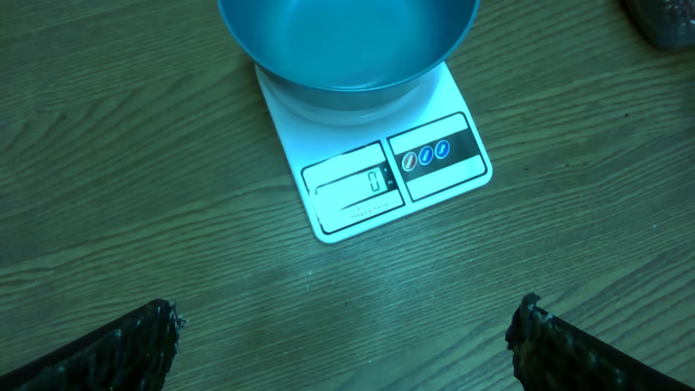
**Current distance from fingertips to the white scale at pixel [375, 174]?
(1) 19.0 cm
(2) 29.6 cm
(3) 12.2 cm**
1

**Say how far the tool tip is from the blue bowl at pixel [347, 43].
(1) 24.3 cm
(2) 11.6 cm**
1

